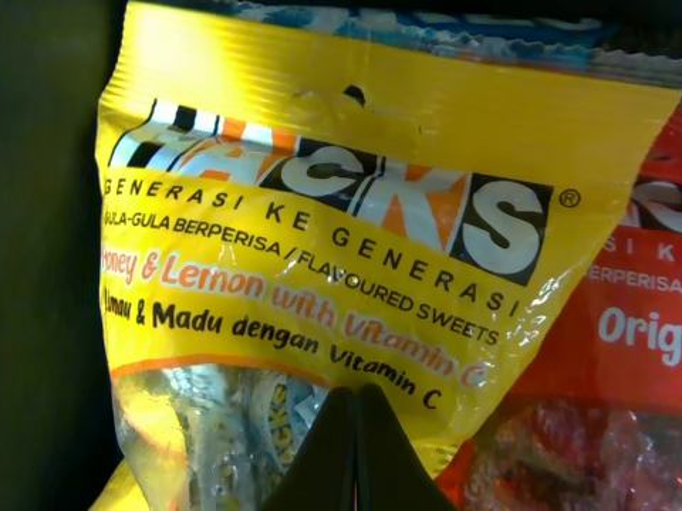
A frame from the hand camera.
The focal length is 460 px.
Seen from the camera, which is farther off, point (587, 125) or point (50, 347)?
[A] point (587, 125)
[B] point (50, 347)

B

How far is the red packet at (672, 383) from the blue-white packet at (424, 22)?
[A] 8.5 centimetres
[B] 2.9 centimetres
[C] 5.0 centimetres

A

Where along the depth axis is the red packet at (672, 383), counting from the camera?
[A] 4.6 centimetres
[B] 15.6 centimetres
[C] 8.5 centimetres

C

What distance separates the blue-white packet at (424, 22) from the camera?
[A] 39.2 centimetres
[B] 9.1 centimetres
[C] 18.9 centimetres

B

